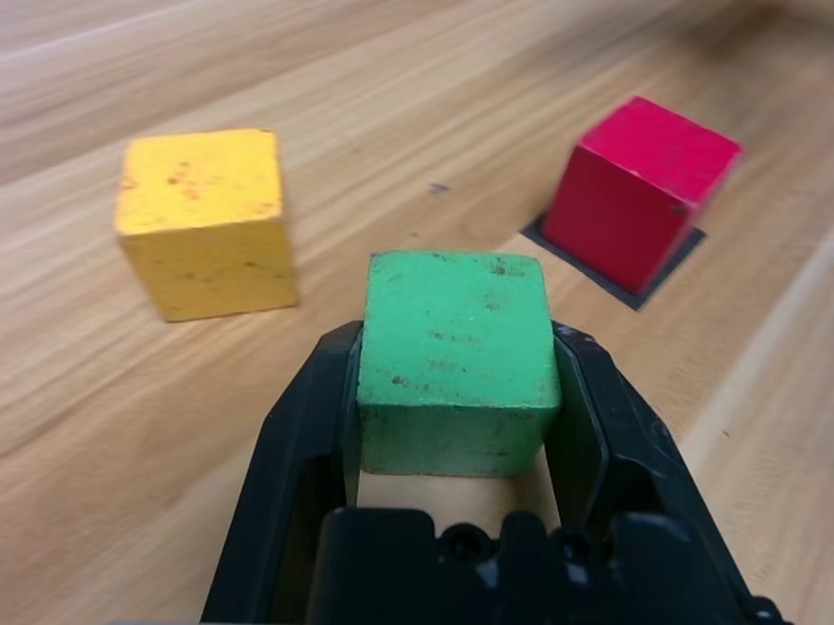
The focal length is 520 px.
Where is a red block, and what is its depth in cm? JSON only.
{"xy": [641, 176], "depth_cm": 14.5}
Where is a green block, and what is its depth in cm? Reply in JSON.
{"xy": [459, 396], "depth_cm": 9.7}
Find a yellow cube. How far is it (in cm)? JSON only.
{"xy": [201, 228], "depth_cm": 12.3}
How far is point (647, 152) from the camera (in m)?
0.150
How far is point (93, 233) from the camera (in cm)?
16.8
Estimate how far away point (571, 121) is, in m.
0.225
